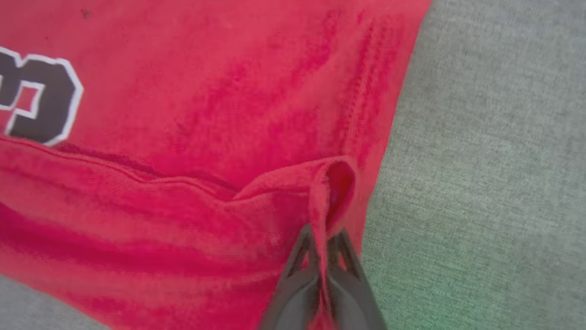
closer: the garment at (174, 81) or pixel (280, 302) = pixel (280, 302)
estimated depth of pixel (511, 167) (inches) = 4.3
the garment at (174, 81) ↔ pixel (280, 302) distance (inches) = 4.0
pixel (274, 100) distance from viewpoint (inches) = 4.8
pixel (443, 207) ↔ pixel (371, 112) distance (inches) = 1.8
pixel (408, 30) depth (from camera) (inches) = 4.6
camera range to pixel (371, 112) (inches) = 4.5
